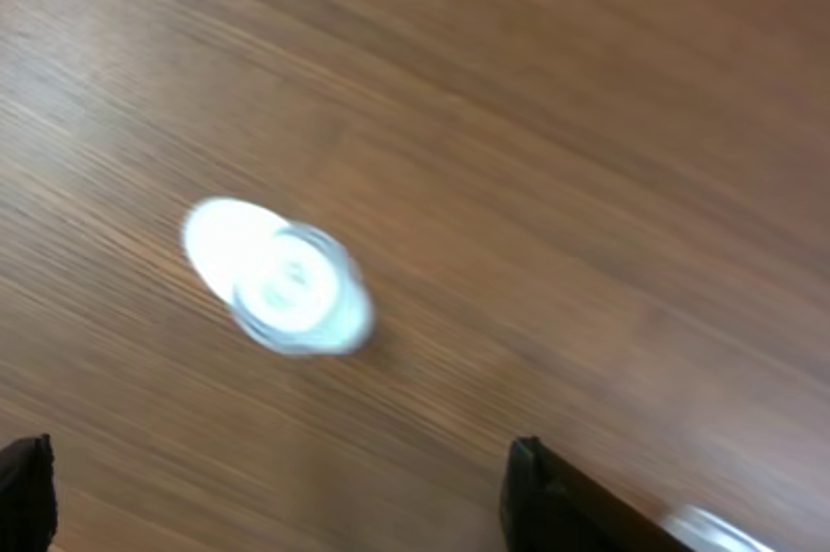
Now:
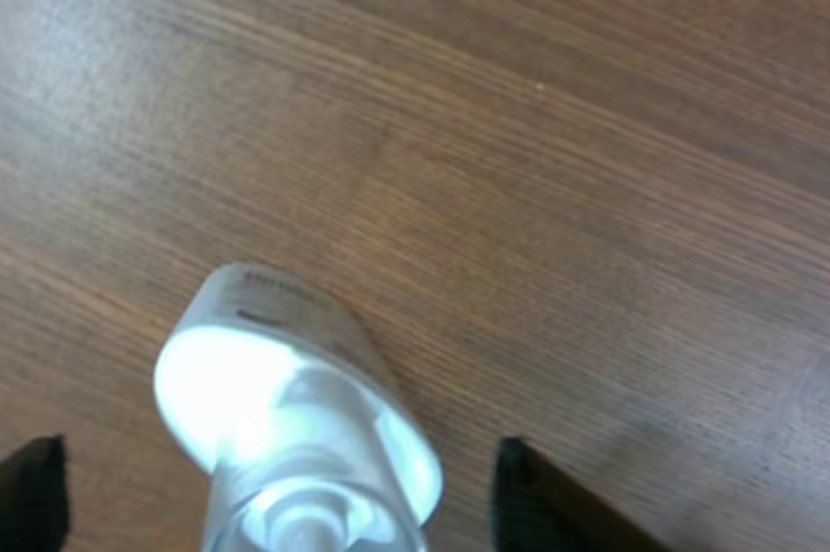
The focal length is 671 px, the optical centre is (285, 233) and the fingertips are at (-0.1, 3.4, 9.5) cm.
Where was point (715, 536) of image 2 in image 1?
[577, 443]
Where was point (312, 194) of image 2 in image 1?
[287, 164]
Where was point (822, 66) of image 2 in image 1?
[650, 101]
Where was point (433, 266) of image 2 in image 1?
[372, 223]
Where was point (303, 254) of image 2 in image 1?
[277, 208]
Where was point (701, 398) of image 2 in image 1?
[567, 336]
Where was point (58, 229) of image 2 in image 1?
[96, 178]
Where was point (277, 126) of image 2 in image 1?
[265, 114]
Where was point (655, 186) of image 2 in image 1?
[534, 176]
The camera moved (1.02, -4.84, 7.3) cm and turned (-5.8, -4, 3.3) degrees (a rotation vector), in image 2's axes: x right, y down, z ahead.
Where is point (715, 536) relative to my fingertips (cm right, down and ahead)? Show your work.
Same point in image 1: (577, 443)
Lens distortion: small
Without the rotation = (577, 443) rotated by (5.8, 4, -3.3) degrees = (636, 358)
Shift in y = 358 - 536 = -178 px
Pixels from centre = 358 - 233 = 125 px
Depth = (focal length × move down - pixels from centre × move ahead) / shift = (671 × (-4.84) - 125 × 7.3) / (-178) = (-3247.64 - 912.5) / (-178) = -4160.14 / (-178) = 23.4 cm
Right of the camera ≈ 15.2 cm
Down from the camera ≈ 10.7 cm
From the fingertips = (right, down, depth) - fingertips = (15.2, 10.7, 23.4) - (-0.1, 3.4, 9.5) = (15.3, 7.3, 13.9) cm
Between the fingers? no
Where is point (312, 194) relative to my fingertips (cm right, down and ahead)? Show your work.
Same point in image 1: (287, 164)
Lens distortion: small
Without the rotation = (287, 164) rotated by (5.8, 4, -3.3) degrees = (328, 93)
Shift in y = 93 - 194 = -101 px
Pixels from centre = 93 - 233 = -140 px
Depth = (focal length × move down - pixels from centre × move ahead) / shift = (671 × (-4.84) - (-140) × 7.3) / (-101) = (-3247.64 - (-1022)) / (-101) = -2225.64 / (-101) = 22.0 cm
Right of the camera = (x - centre x) × depth / focal length = (312 - 285) × 22.0 / 671 = 0.9 cm
Down from the camera = (y - centre y) × depth / focal length = (194 - 233) × 22.0 / 671 = -1.3 cm
From the fingertips = (right, down, depth) - fingertips = (0.9, -1.3, 22.0) - (-0.1, 3.4, 9.5) = (1.0, -4.7, 12.5) cm
Between the fingers? no
